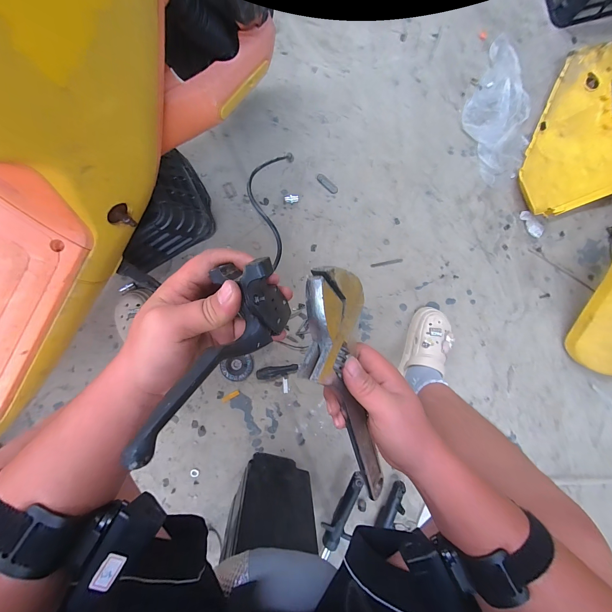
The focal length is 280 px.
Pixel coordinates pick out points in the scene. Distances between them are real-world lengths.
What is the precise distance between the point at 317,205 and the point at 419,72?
1.655 feet

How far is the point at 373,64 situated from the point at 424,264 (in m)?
0.596

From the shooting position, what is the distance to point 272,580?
15.70 inches

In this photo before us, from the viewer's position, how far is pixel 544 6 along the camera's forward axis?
823 mm

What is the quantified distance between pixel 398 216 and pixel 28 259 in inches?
32.37

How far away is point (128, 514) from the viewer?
208 mm

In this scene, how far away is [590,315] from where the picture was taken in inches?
29.59

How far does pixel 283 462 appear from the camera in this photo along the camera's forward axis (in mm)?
707

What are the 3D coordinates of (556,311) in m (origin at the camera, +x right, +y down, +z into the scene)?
(0.746, 0.017, 0.820)

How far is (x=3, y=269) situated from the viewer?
1.452ft

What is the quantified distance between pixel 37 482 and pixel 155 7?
0.480m

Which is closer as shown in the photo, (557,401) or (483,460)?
(483,460)

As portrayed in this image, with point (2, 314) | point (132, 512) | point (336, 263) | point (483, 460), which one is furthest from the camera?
point (336, 263)

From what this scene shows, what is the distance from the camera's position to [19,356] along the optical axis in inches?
17.97

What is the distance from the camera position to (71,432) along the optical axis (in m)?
0.197

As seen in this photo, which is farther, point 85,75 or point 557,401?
point 557,401

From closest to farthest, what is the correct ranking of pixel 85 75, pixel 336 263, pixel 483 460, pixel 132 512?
pixel 132 512
pixel 85 75
pixel 483 460
pixel 336 263

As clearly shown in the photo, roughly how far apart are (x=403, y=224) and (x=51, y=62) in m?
0.754

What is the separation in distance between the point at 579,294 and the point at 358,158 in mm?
791

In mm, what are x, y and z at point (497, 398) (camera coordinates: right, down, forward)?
(564, 272, 812)

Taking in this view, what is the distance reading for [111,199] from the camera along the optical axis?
0.432m

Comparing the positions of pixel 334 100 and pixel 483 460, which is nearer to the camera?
pixel 483 460

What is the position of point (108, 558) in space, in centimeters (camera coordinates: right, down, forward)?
(-14.3, 18.3, 20.0)
